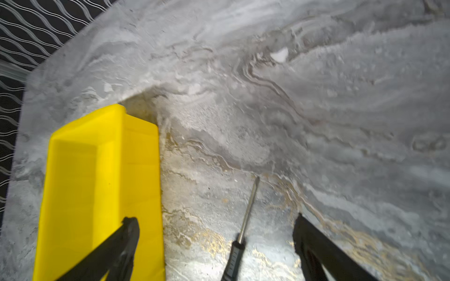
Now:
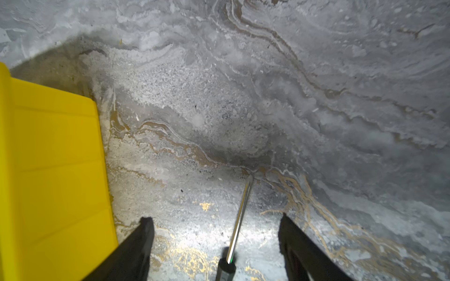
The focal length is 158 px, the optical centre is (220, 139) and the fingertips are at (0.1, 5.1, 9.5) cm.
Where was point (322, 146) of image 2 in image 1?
[309, 158]
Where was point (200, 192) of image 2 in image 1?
[222, 190]
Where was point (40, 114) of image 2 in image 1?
[132, 132]
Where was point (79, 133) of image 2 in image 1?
[148, 146]
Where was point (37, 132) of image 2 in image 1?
[131, 143]
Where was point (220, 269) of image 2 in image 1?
[233, 246]
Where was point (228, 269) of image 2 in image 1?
[239, 246]
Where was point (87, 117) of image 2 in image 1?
[152, 136]
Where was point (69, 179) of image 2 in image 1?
[141, 173]
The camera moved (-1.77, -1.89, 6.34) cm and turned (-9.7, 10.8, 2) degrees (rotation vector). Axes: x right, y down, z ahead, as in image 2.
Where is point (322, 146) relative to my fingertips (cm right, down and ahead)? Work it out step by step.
In image 1: (309, 158)
Lens distortion: small
With the camera's turn undone = (309, 158) rotated by (9.7, -10.8, -2) degrees = (273, 128)
Parallax in x = 273 - 322 = -49 px
Pixels from centre = 273 - 220 = 53 px
Depth = (focal length * move right - pixels from centre * move ahead) / parallax = (158 * (-1.77) - 53 * 6.34) / (-49) = (-279.66 - 336.02) / (-49) = -615.68 / (-49) = 12.6 cm
Right of the camera = (x - centre x) * depth / focal length = (322 - 220) * 12.6 / 158 = 8.1 cm
Down from the camera = (y - centre y) * depth / focal length = (146 - 139) * 12.6 / 158 = 0.6 cm
From the fingertips = (right, down, depth) - fingertips = (8.1, 0.6, 12.6) - (0.1, 5.1, 9.5) = (8.0, -4.5, 3.1) cm
Between the fingers? no
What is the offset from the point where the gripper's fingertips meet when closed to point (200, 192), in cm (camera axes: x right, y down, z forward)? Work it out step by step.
In image 1: (222, 190)
Lens distortion: small
With the camera's turn undone = (222, 190) rotated by (9.7, -10.8, -2) degrees = (194, 163)
Parallax in y = 163 - 192 = -29 px
Pixels from centre = 163 - 139 = 24 px
Depth = (focal length * move down - pixels from centre * move ahead) / parallax = (158 * (-1.89) - 24 * 6.34) / (-29) = (-298.62 - 152.16) / (-29) = -450.78 / (-29) = 15.5 cm
Right of the camera ≈ -1.9 cm
Down from the camera ≈ 4.9 cm
From the fingertips = (right, down, depth) - fingertips = (-1.9, 4.9, 15.5) - (0.1, 5.1, 9.5) = (-2.0, -0.2, 6.0) cm
Between the fingers? no
